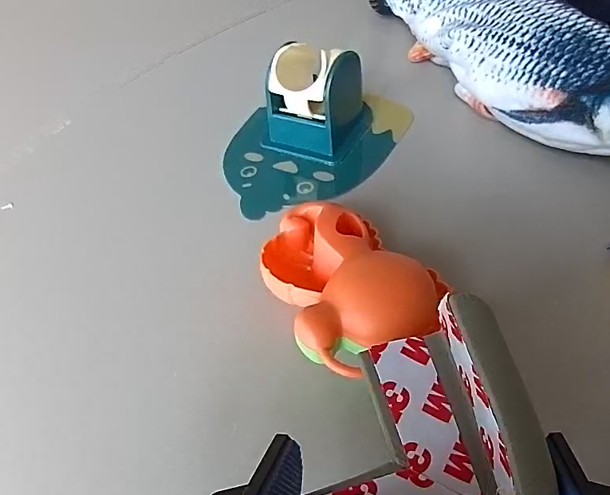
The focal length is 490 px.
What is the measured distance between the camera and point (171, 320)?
18.3cm

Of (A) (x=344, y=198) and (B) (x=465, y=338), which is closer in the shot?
(B) (x=465, y=338)

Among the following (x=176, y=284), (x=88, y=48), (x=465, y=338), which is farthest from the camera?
(x=88, y=48)

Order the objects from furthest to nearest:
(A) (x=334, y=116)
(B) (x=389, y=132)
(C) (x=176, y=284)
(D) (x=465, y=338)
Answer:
1. (B) (x=389, y=132)
2. (A) (x=334, y=116)
3. (C) (x=176, y=284)
4. (D) (x=465, y=338)

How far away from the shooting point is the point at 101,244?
0.706ft

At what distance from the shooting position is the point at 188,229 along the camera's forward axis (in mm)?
213

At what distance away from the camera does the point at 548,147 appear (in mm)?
228

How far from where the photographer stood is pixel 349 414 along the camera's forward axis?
15.1cm

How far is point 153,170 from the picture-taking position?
24.4 centimetres

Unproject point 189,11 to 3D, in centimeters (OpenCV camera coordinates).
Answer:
(-8.9, -16.8, 31.7)

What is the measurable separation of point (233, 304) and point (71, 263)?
0.09 m

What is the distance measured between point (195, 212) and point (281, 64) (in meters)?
0.07

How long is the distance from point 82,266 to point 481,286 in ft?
0.56

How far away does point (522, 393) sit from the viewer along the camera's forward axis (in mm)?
89

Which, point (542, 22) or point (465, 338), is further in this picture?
point (542, 22)

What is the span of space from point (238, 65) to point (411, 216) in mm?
172

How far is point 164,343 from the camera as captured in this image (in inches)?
6.97

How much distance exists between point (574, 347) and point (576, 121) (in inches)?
3.93

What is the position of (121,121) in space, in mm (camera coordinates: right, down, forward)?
(-114, -79, 280)

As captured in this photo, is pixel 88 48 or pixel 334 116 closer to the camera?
pixel 334 116

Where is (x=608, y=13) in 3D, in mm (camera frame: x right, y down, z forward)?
(304, -275, 421)

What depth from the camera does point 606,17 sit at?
42.2 centimetres

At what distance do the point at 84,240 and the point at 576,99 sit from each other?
228 mm
